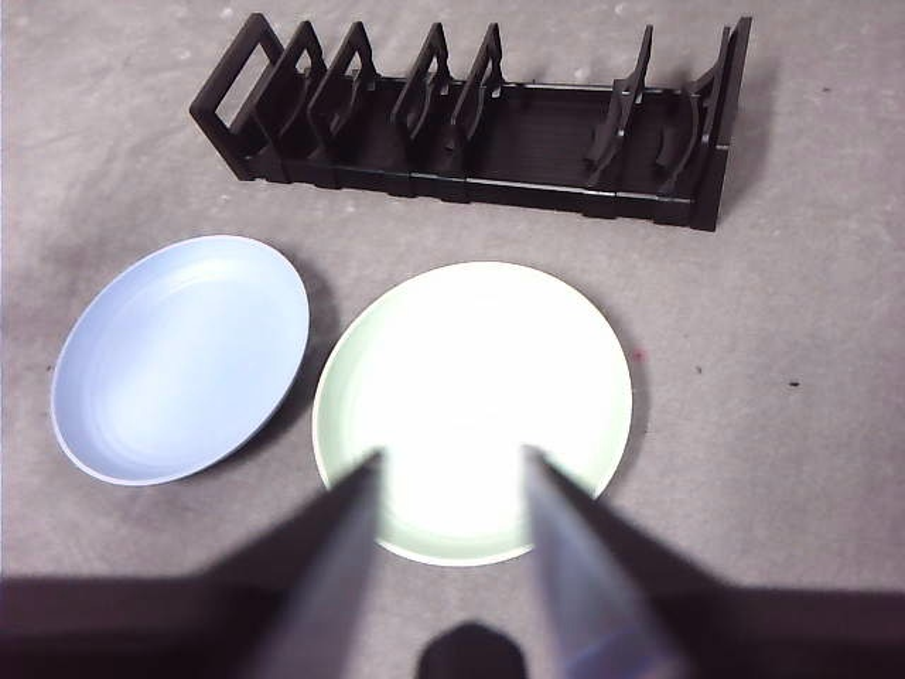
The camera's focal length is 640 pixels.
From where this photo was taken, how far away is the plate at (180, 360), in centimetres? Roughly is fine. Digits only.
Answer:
48
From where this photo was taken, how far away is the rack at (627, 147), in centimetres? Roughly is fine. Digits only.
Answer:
48
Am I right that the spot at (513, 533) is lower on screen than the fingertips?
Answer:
yes
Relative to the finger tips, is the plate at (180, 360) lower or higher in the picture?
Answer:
higher
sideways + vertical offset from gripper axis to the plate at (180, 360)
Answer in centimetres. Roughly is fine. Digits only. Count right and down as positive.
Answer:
-21, +12
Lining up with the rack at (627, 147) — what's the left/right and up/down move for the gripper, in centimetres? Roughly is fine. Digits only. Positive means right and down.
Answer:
+12, -3
